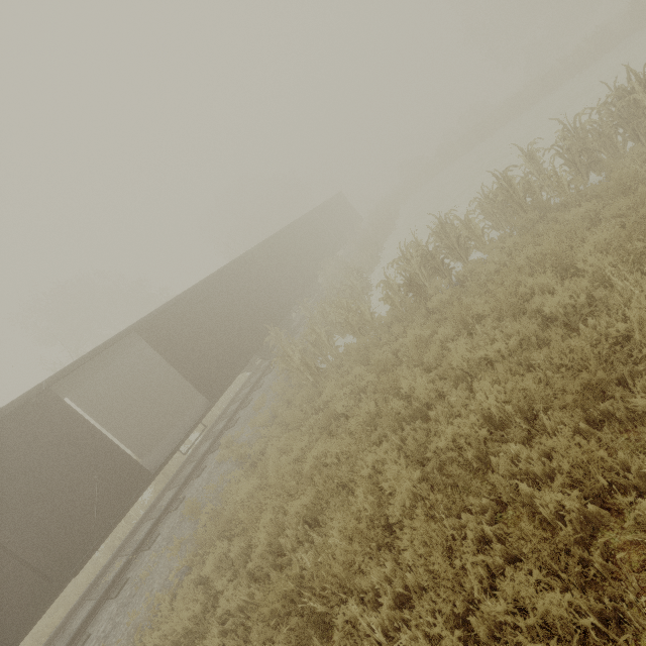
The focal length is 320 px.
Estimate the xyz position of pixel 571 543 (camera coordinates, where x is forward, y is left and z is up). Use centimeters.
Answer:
(276, -212, -188)

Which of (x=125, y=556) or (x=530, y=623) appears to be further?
(x=125, y=556)

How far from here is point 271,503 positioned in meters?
6.34

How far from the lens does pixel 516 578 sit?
2711 mm

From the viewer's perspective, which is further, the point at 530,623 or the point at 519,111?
the point at 519,111

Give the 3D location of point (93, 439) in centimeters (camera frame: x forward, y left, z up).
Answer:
(812, 578, -293)

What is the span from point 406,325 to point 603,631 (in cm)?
705

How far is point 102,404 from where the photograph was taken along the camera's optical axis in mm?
11648

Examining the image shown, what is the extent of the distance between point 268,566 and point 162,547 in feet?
14.2

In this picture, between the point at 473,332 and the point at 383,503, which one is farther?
the point at 473,332

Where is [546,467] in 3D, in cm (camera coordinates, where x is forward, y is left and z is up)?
(358, -248, -161)

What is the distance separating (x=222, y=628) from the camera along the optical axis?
5.00 meters

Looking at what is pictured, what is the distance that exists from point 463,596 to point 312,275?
18.1 metres

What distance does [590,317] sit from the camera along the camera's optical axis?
4.89m

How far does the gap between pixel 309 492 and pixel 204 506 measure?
4.37m

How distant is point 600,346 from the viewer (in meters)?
3.98

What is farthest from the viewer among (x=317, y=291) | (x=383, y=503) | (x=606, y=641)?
(x=317, y=291)

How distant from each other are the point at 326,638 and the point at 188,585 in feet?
12.0

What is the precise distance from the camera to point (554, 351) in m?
4.20

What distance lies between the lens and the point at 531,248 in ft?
22.4

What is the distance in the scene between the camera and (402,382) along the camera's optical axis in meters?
6.35

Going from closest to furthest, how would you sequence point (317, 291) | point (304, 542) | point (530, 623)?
point (530, 623) < point (304, 542) < point (317, 291)

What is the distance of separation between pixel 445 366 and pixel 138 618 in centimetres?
780
